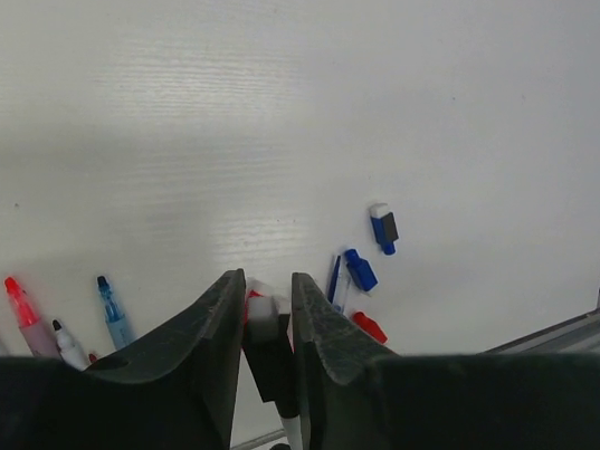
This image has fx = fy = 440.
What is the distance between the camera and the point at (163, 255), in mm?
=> 251
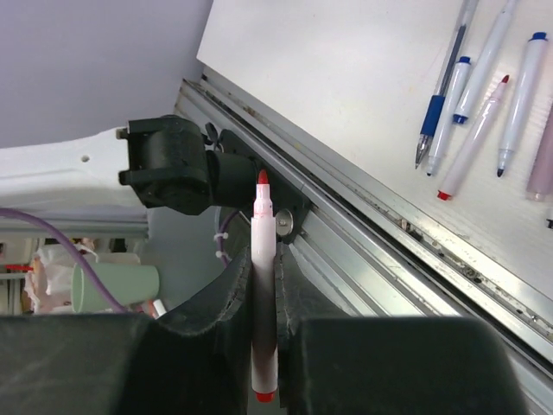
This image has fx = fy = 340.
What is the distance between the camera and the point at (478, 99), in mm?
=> 230
